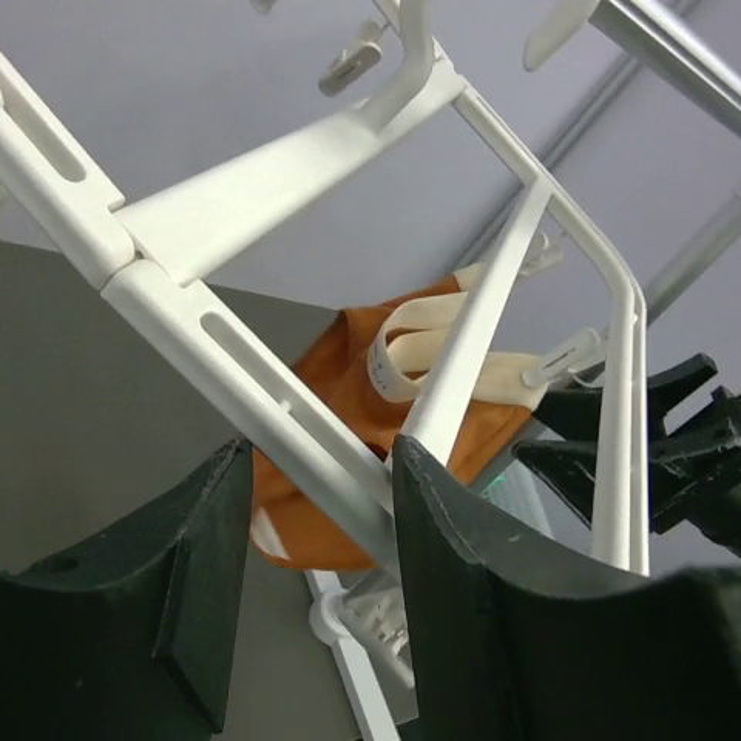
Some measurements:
Please estimate the fingertips' distance from the dangling white clip at pixel (362, 57). Around 8.6 inches
